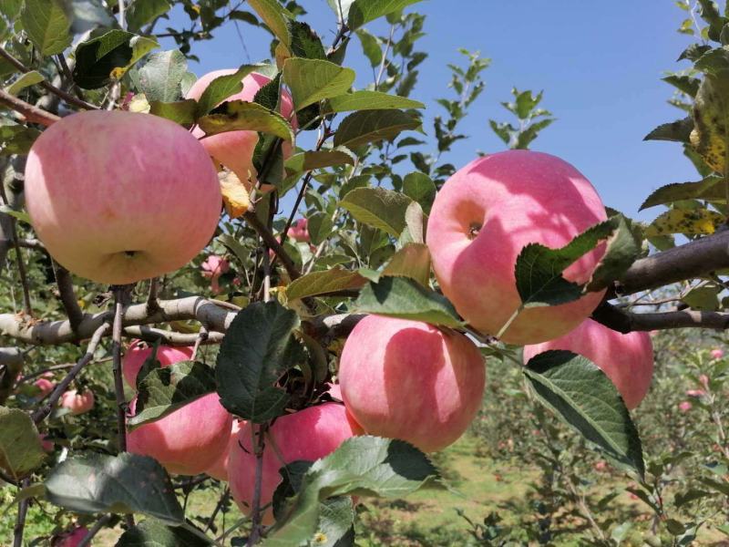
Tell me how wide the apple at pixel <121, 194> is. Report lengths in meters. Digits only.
0.087

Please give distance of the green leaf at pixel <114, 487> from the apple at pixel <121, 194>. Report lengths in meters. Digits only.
0.125

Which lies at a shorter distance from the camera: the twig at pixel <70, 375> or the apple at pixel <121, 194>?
apple

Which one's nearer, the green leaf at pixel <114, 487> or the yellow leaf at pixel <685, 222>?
green leaf

